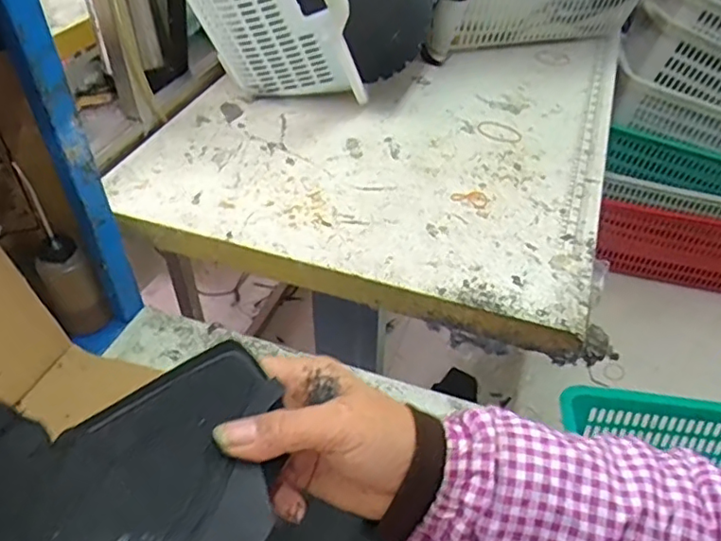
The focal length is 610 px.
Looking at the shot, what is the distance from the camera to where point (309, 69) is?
2.569ft

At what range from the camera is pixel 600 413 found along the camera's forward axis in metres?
0.96

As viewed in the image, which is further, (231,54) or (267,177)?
(231,54)

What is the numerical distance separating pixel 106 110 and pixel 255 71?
0.717 ft

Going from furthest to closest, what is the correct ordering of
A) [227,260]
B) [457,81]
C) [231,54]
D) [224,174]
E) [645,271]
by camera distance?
[645,271], [457,81], [231,54], [224,174], [227,260]

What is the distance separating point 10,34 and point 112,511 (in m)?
0.35

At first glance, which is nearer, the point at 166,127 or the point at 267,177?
the point at 267,177

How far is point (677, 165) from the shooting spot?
1.47 meters

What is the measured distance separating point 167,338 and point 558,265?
0.40 m

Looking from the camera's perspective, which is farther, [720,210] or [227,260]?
[720,210]

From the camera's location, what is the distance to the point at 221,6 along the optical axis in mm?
707

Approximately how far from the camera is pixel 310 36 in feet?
2.40

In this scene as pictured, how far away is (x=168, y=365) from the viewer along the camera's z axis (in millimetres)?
594

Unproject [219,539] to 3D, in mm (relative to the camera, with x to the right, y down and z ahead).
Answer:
(-62, 119, 269)

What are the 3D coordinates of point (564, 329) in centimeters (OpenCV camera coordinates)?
(18.2, 5.3, 54.1)

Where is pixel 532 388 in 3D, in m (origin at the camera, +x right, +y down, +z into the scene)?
(0.384, 0.263, 1.357)

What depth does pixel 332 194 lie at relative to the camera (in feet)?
2.24

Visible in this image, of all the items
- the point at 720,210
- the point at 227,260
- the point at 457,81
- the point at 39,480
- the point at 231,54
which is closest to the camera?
the point at 39,480

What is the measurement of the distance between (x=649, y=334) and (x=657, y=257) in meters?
0.22

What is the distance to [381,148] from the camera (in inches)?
29.90

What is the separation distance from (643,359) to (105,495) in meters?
1.55

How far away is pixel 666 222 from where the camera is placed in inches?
61.25

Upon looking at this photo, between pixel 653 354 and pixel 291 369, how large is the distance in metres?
1.48
